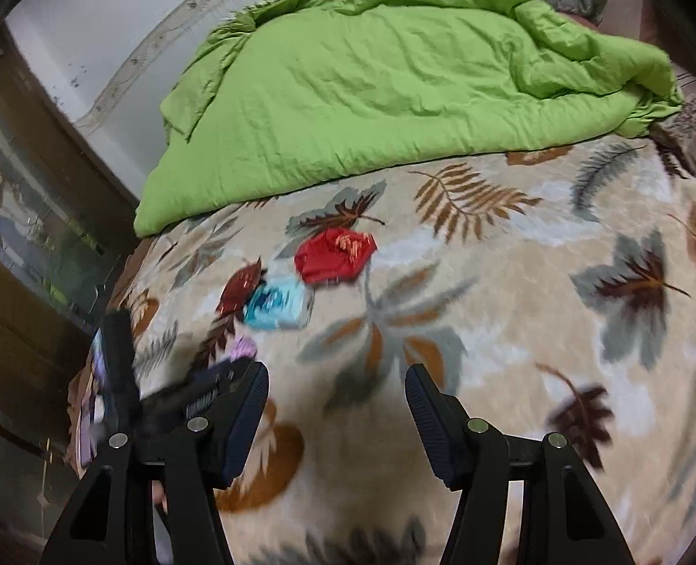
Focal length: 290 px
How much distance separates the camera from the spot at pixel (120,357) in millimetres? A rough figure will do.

148 millimetres.

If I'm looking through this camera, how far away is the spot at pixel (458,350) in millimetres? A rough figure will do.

209 millimetres.

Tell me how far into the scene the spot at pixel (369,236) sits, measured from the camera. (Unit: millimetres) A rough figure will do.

295 millimetres.

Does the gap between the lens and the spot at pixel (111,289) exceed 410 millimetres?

Yes.

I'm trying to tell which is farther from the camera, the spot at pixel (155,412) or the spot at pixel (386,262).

The spot at pixel (386,262).

